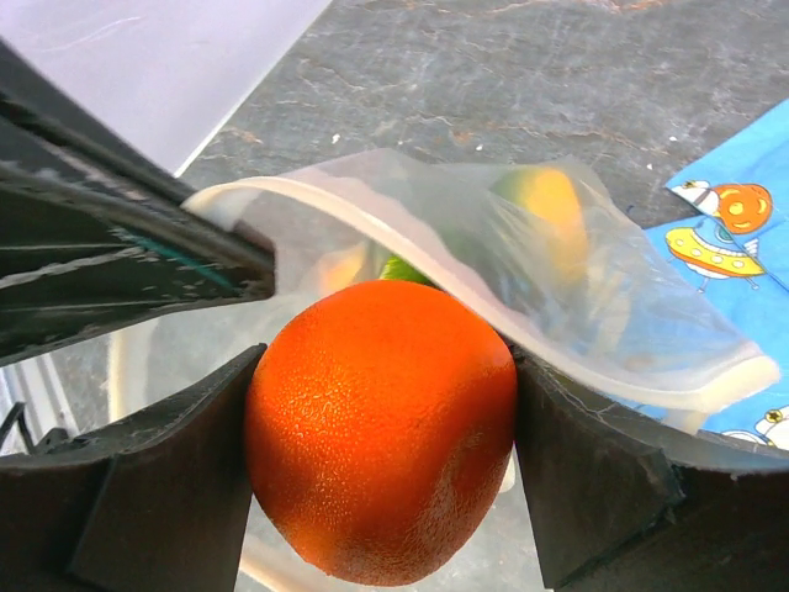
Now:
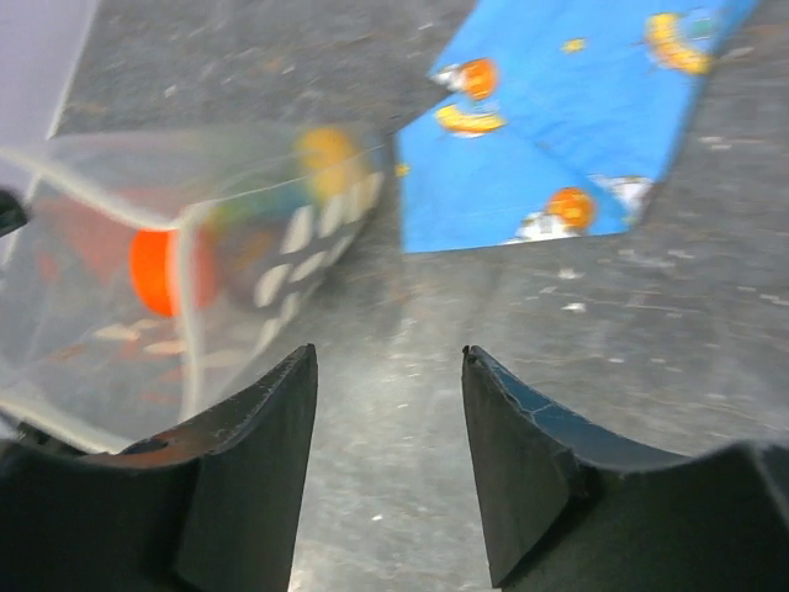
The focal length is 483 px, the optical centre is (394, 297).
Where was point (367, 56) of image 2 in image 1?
[584, 153]
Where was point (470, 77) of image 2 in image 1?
[726, 202]
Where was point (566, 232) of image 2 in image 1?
out of view
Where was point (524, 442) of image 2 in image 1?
on the gripper
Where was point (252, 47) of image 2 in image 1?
[443, 115]
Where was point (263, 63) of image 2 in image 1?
[451, 133]
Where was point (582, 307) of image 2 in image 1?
out of view
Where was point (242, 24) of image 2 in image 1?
[438, 90]
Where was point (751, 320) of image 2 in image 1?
out of view
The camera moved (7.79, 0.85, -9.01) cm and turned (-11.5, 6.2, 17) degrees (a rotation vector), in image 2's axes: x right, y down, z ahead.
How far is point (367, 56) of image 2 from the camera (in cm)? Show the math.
Same point in image 1: (584, 153)
Lens distortion: small
With the camera's turn undone = (584, 153) rotated by (11.5, -6.2, -17) degrees = (474, 1)
Shift in x = 474 − 367 = 107 px
Pixels from centre = 474 − 394 = 80 px
Depth = (focal length × move right − pixels from centre × move ahead) ÷ shift = (483 × 7.79 − 80 × (-9.01)) ÷ 107 = (3762.57 − (-720.8)) ÷ 107 = 4483.37 ÷ 107 = 41.9 cm
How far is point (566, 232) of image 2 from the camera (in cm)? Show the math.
Same point in image 1: out of view, so can't triangulate
Estimated depth ≈ 34.8 cm
